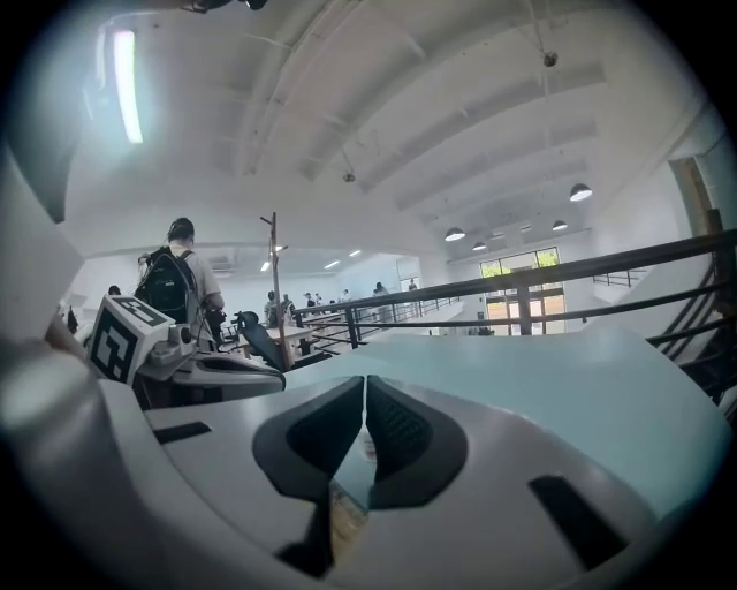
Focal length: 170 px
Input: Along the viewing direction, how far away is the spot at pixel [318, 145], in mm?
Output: 2463 mm
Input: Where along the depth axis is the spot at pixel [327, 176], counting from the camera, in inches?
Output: 134.9 in
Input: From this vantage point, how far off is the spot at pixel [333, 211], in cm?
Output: 392.7 cm
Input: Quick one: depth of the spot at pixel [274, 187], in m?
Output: 2.965 m
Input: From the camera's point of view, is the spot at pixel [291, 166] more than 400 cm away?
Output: no
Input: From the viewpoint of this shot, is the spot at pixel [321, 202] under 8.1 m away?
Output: yes
